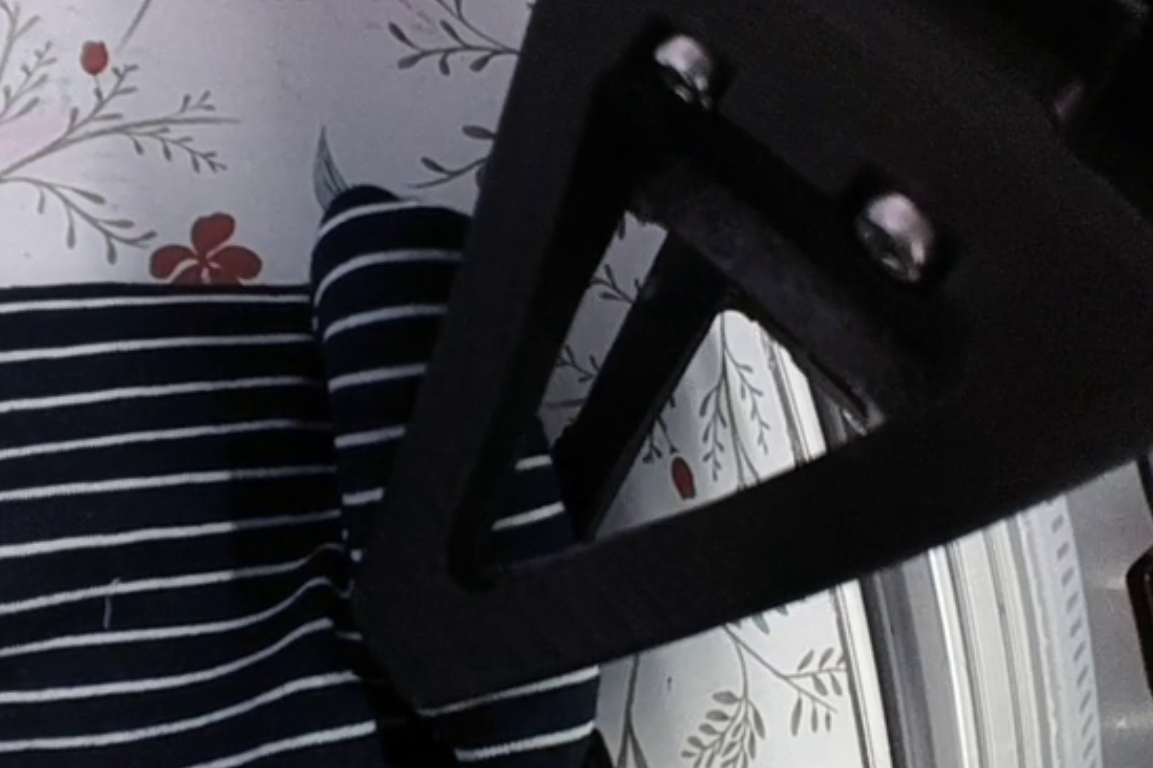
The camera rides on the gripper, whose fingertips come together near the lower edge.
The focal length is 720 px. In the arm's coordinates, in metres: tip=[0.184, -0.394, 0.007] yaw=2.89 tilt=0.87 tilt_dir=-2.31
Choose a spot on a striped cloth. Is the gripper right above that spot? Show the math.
Striped cloth: pixel (120, 699)
Where the gripper would land: (485, 745)
Error right in the image ≈ -0.055 m
Error up in the image ≈ 0.008 m
Image right, in the arm's axes = (cos(yaw), sin(yaw)) = (cos(2.89), sin(2.89)) = (-0.969, 0.249)
Image up, in the arm's axes = (-sin(yaw), cos(yaw)) = (-0.249, -0.969)
Move = error right × image right + error up × image up = -0.055 × (-0.969, 0.249) + 0.008 × (-0.249, -0.969) = (0.051, -0.021) m
Target = tip + move = (0.184, -0.394) + (0.051, -0.021) = (0.235, -0.415) m
Length of the move = √(0.051² + (-0.021)²) = 0.055 m
Lined up (within 0.02 m)? 0.055 ≥ 0.02, so no
